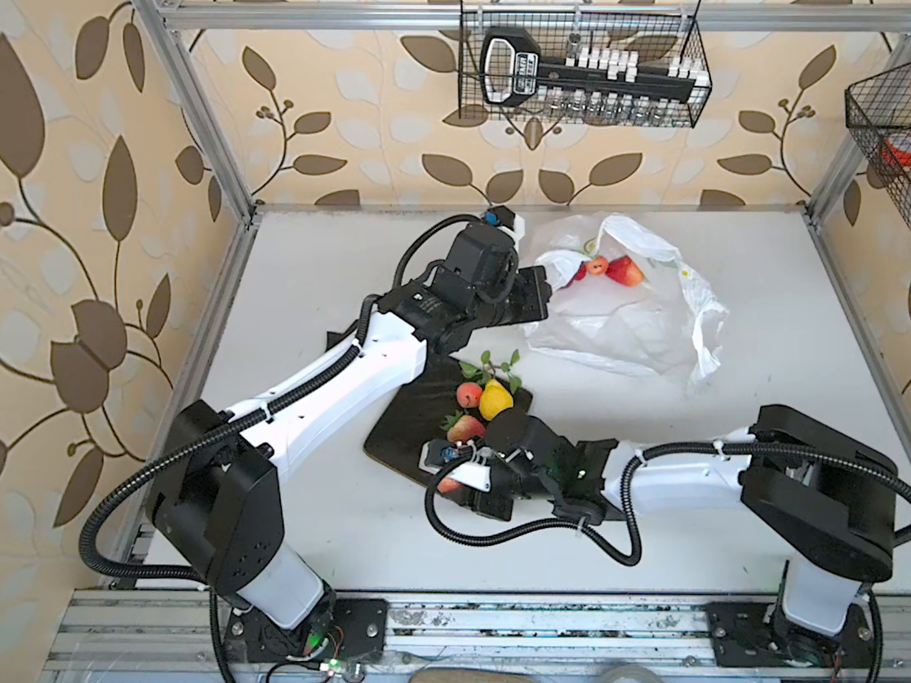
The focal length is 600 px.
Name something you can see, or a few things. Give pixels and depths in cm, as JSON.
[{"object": "green leafy fake sprig", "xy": [484, 372], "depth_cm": 96.7}, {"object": "black socket tool set", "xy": [602, 82], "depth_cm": 84.7}, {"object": "red cup in basket", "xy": [901, 148], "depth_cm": 89.3}]
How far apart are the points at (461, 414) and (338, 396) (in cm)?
42.2
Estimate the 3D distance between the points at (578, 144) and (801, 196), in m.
0.49
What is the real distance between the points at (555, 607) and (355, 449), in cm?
35.6
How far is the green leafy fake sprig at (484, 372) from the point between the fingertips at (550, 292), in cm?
22.1
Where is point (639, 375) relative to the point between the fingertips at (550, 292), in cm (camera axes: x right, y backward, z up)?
13.5, -5.6, -12.3
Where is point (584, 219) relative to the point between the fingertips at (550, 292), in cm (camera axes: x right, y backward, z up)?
7.1, -17.1, 11.3
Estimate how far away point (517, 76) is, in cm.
86.8
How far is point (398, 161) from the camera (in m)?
1.18
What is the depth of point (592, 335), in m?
1.04
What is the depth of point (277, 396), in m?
0.48
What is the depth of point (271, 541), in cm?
47.2
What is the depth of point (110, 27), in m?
0.86
